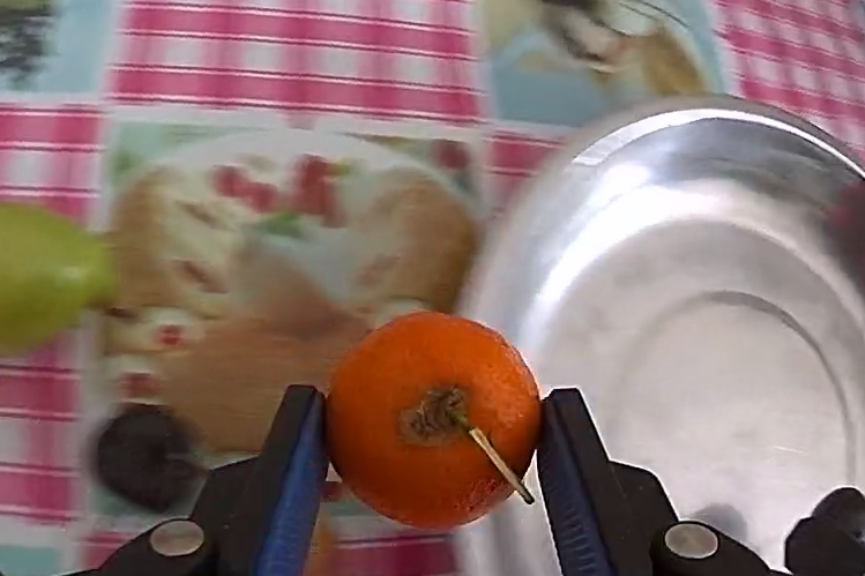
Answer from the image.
Q: Judging by the image, how wide do you think the tangerine near (427, 376) is? I need it in millimeters.
A: Roughly 36 mm.
Q: Depth reading at the tangerine near (427, 376)? I need it in millimeters.
A: Approximately 110 mm.
